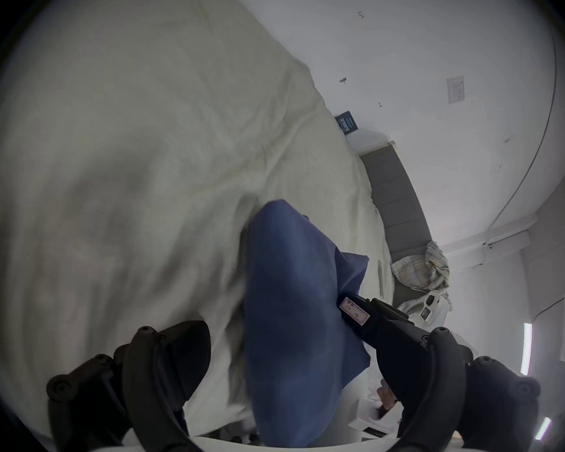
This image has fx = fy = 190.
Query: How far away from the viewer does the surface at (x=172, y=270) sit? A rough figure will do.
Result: 92 mm.
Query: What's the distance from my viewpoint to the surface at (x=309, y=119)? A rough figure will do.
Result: 412 mm.
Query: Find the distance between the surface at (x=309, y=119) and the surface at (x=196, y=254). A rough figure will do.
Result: 433 mm.
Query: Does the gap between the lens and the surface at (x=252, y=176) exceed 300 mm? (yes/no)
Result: No.
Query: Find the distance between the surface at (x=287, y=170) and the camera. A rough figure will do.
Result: 239 mm.
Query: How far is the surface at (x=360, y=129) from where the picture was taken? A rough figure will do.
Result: 1152 mm.
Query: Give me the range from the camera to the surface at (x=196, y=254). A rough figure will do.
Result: 107 mm.
